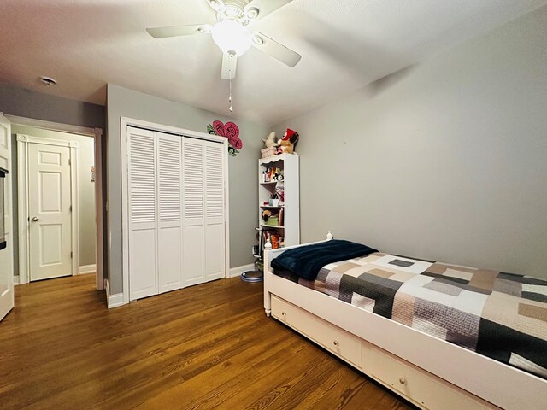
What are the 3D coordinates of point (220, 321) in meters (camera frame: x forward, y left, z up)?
(2.09, 0.50, -1.10)

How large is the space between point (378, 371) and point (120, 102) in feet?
11.0

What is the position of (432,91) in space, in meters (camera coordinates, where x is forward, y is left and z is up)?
(2.01, -1.45, 1.03)

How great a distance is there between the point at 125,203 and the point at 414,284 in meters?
2.81

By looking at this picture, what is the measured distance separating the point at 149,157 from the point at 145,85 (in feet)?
2.55

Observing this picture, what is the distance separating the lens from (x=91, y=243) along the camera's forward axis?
3.75 m

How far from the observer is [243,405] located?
1.22 m

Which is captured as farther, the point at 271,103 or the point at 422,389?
the point at 271,103

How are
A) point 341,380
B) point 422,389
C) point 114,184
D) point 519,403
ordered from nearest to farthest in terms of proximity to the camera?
1. point 519,403
2. point 422,389
3. point 341,380
4. point 114,184

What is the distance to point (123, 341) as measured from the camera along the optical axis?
1.81 metres

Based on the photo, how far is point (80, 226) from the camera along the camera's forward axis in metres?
3.66

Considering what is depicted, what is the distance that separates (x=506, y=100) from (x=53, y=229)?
5603mm

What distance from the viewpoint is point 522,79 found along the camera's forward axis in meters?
1.60

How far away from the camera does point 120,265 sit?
2469mm

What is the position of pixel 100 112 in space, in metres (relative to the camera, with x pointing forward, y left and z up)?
(2.88, 2.26, 1.21)

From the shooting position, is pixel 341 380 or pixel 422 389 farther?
pixel 341 380

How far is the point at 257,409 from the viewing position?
120cm

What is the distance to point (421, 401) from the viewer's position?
45.2 inches

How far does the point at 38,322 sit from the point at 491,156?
424 cm

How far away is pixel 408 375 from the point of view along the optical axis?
1.20m

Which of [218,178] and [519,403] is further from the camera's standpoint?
[218,178]

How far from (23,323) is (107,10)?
280cm

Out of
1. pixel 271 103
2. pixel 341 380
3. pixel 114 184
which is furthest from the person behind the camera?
pixel 271 103
